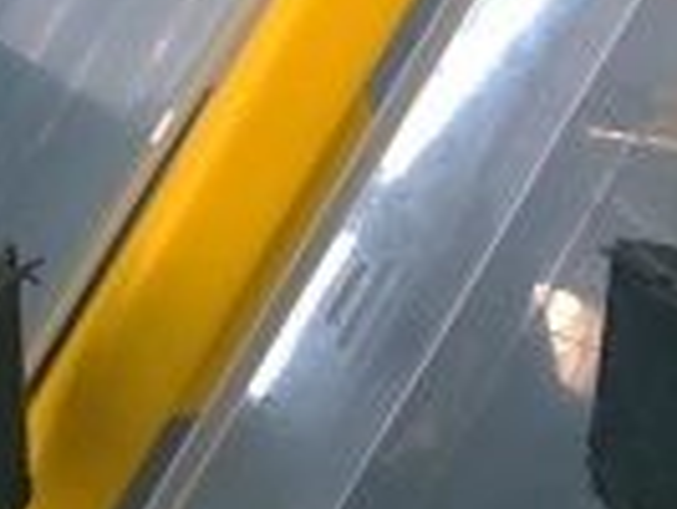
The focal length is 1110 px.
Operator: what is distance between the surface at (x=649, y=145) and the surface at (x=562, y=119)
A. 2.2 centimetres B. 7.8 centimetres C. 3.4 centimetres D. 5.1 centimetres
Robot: A.
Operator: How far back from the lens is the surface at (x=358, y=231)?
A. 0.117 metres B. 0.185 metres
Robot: A.
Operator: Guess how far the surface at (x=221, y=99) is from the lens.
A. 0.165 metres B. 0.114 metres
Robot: B.
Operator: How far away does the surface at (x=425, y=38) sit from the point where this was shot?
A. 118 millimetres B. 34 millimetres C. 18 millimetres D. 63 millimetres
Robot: A.
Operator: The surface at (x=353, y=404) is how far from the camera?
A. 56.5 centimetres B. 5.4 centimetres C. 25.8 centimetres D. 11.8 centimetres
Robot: D.
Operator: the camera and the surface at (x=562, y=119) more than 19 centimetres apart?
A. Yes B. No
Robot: B.
